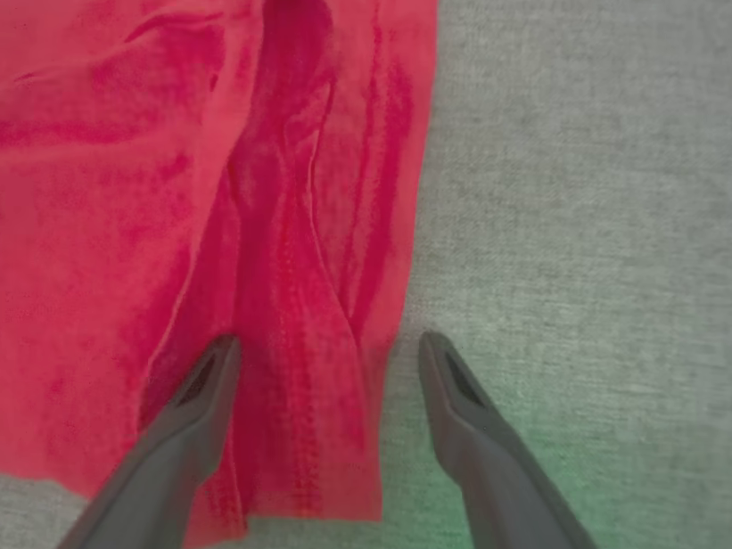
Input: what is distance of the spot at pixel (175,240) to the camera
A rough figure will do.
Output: 10 cm
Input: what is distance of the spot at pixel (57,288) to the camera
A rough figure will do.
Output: 11 cm
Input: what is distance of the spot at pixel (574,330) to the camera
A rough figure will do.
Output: 11 cm
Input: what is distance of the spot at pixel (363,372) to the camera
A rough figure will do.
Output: 10 cm
